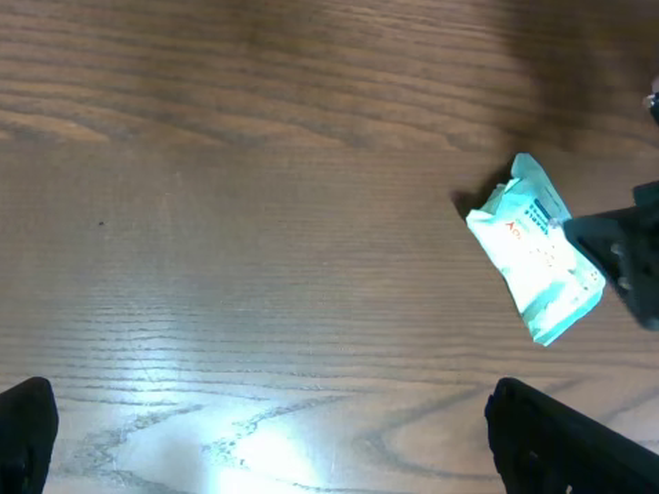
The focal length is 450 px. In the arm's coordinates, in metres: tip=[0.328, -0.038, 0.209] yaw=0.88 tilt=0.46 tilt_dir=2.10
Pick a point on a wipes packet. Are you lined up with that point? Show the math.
Wipes packet: pixel (554, 280)
Spot straight below the gripper: (212, 286)
Offset right in the picture ≈ 0.256 m
Offset up in the picture ≈ 0.004 m
Picture right, in the arm's axes = (cos(yaw), sin(yaw)) = (cos(0.88), sin(0.88)) = (0.637, 0.771)
Picture up, in the arm's axes = (-sin(yaw), cos(yaw)) = (-0.771, 0.637)
Move = offset right * picture right + offset up * picture up = 0.256 * (0.637, 0.771) + 0.004 * (-0.771, 0.637) = (0.160, 0.200) m
Goal = tip + move = (0.328, -0.038) + (0.160, 0.200) = (0.488, 0.162) m
Length of the move = sqrt(0.160^2 + 0.200^2) = 0.256 m
Lined up (within 0.02 m)? 0.256 >= 0.02, so no
